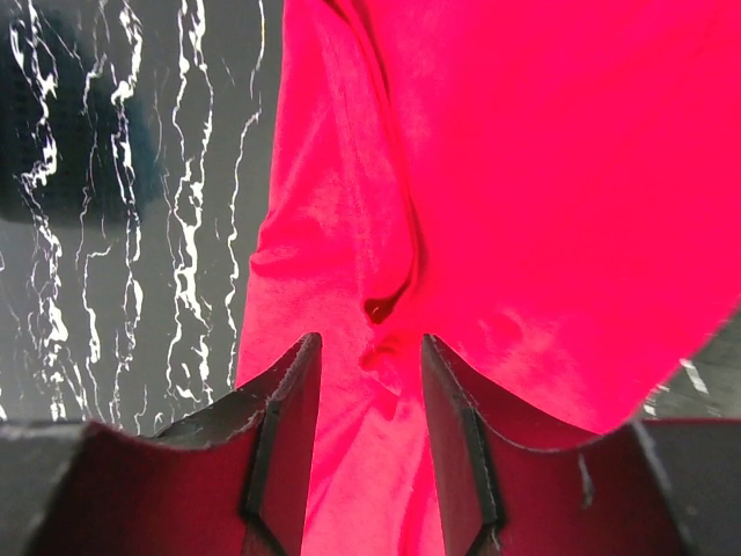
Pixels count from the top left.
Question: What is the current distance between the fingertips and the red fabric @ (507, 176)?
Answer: 86 millimetres.

